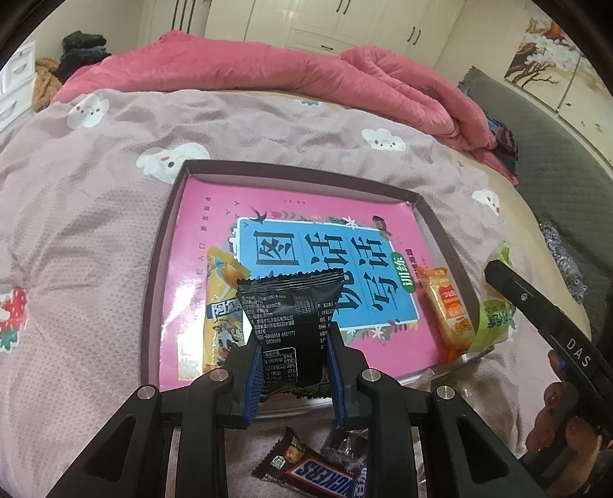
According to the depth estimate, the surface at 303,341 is 10.1 cm from the camera.
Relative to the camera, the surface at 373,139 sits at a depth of 43.0 cm.
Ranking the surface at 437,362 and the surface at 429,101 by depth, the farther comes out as the surface at 429,101.
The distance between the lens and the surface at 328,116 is 42.3 cm.
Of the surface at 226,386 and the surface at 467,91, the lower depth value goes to the surface at 226,386.
